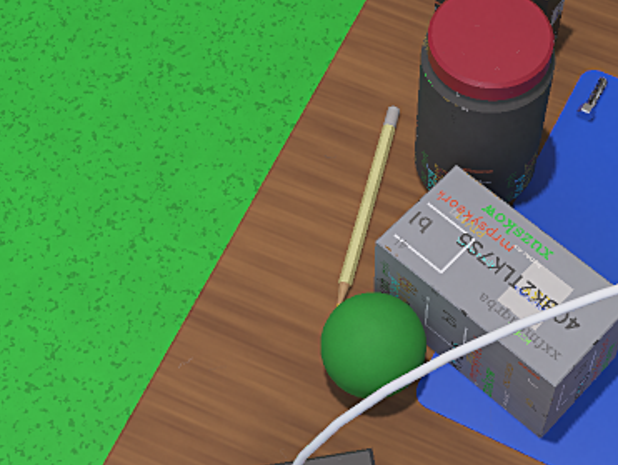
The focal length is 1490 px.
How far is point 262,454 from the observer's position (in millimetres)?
801

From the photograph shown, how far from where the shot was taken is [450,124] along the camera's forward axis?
797 mm

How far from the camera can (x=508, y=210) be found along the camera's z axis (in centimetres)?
78.9

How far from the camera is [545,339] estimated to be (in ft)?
2.464

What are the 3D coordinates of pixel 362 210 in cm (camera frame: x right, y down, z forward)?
(3.1, -1.3, 86.5)

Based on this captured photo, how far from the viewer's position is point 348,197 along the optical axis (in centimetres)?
87.7

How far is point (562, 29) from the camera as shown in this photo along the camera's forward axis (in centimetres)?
93.5

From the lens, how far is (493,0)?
0.788m

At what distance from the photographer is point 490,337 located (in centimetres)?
49.9

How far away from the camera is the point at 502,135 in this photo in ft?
2.613

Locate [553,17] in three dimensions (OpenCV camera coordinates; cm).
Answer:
(14.8, -13.0, 89.3)

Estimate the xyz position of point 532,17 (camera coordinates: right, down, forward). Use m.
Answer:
(0.118, -0.114, 0.782)
